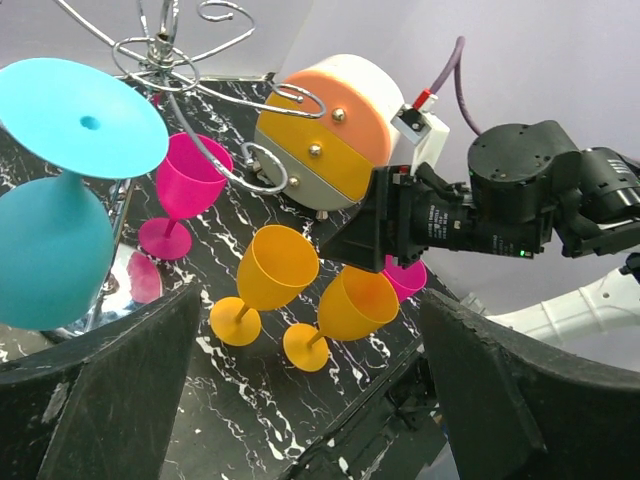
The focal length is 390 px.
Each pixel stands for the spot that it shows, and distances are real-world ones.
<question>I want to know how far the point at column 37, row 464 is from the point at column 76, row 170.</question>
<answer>13.3 cm.</answer>
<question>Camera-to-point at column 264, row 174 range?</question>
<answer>74.9 cm.</answer>
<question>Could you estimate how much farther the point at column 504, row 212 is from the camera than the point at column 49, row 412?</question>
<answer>22.2 cm.</answer>
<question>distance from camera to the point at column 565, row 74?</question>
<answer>62.9 cm.</answer>
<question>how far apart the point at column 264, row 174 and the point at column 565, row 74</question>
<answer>53.7 cm.</answer>
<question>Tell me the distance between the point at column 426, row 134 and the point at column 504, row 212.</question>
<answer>10.5 cm.</answer>
